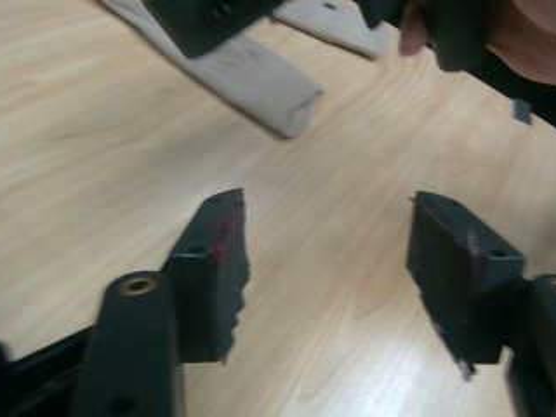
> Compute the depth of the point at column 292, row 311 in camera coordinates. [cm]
22.0 cm
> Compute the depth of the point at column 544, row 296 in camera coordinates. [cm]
6.1 cm
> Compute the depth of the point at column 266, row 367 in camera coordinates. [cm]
19.9 cm
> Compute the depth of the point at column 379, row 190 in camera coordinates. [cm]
29.6 cm
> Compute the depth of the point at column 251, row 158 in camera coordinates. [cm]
28.4 cm
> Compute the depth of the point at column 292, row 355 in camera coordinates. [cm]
20.5 cm
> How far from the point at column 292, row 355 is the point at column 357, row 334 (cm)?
4.2 cm
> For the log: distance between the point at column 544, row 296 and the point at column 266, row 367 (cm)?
16.2 cm
